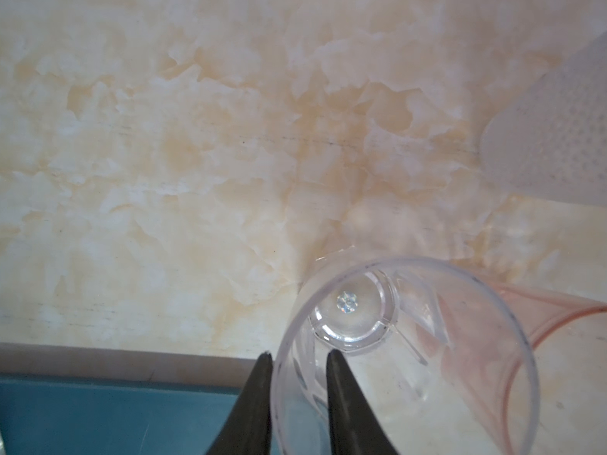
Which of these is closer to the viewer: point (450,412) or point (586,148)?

Point (586,148).

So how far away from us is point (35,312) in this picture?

168 mm.

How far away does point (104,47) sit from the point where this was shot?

160 mm.

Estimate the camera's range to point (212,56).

162 mm.

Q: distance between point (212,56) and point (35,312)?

193 mm.

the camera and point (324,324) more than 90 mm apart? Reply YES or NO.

YES.

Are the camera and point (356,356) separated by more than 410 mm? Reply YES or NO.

NO.

